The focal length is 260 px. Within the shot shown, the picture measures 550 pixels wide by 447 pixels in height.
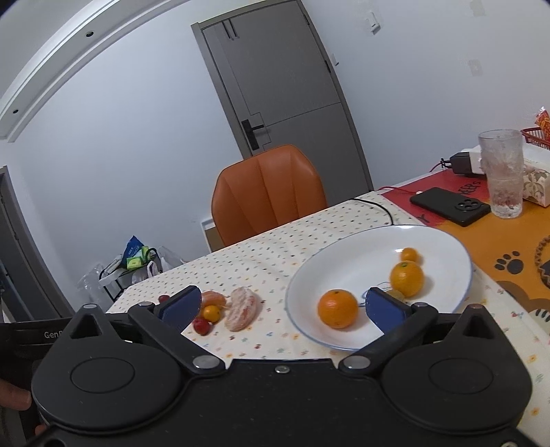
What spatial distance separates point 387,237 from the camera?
32.8cm

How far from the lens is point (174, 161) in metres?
1.847

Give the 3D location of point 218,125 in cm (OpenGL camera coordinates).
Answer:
(-48.1, 76.3, -179.0)

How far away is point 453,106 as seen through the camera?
2.331 ft

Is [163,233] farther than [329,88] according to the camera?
Yes

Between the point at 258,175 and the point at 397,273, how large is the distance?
3.013 feet

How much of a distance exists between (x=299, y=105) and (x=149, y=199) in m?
1.410

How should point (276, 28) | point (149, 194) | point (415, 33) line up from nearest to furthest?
point (415, 33) → point (276, 28) → point (149, 194)

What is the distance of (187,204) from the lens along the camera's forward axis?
6.430 feet

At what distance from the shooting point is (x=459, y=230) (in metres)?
0.320

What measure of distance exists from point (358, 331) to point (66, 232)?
9.252ft

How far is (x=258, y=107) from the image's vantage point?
175.8 cm

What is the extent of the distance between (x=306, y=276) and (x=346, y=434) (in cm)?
28.6

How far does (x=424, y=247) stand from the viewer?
28.4 centimetres

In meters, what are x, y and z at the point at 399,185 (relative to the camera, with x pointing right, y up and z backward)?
(0.289, 0.101, -0.581)

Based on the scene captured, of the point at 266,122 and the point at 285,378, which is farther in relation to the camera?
the point at 266,122

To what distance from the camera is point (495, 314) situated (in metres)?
0.169
